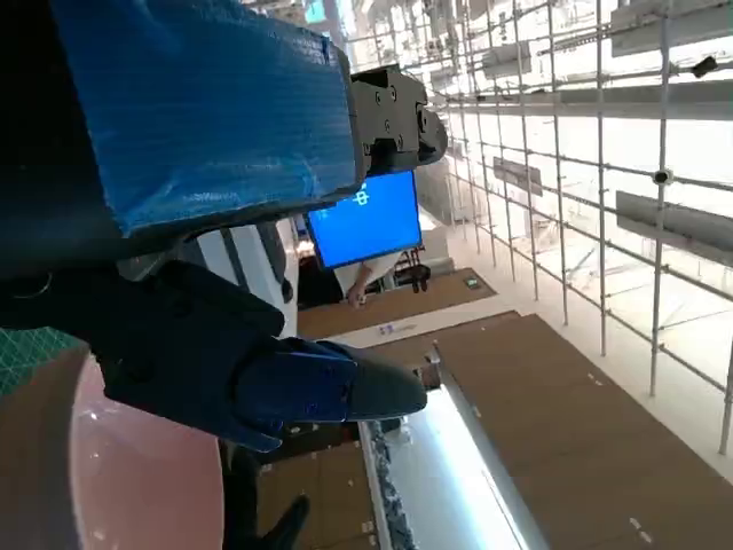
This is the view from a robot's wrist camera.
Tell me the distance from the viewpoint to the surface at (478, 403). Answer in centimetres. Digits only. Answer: 290.1
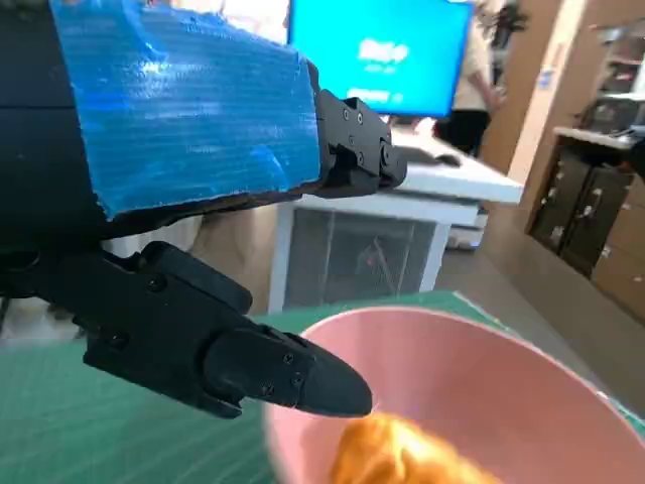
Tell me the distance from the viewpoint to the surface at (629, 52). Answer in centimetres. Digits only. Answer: 255.4
